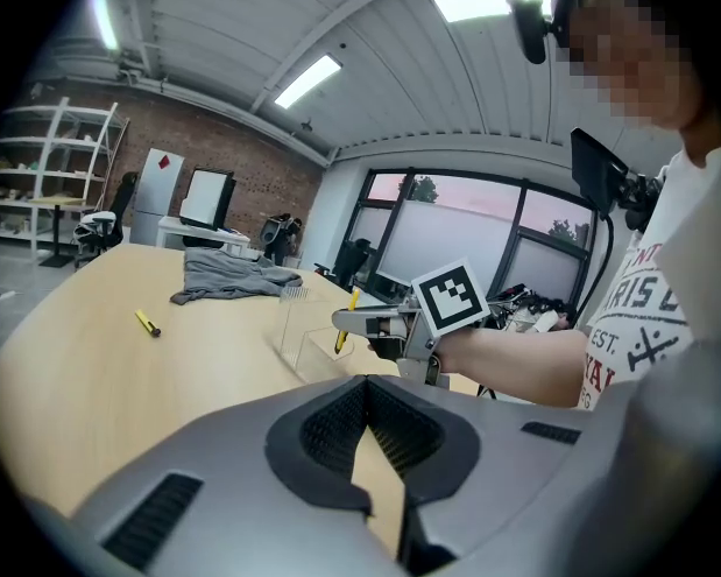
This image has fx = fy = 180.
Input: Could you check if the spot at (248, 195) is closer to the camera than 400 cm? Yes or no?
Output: Yes
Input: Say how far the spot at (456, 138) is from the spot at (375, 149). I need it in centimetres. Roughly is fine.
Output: Somewhere around 138 cm.
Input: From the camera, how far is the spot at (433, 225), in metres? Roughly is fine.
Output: Estimated at 2.34 m.
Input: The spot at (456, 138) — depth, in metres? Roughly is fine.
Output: About 1.72 m from the camera.
